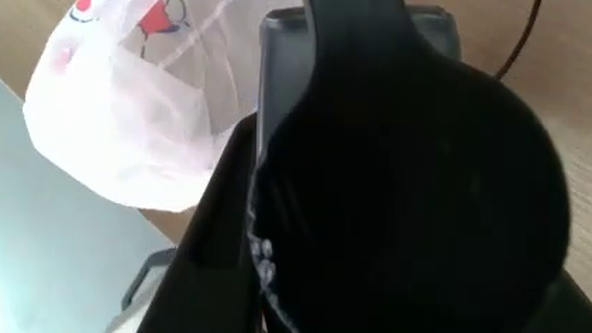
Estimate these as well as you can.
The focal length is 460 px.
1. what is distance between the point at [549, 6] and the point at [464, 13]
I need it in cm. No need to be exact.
approx. 6cm
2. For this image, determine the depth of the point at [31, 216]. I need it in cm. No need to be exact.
approx. 130cm
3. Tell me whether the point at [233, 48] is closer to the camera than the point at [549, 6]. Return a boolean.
false
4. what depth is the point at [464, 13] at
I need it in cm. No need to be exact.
approx. 36cm
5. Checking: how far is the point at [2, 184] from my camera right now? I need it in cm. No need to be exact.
approx. 135cm
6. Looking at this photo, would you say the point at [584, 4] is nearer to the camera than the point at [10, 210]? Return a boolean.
true
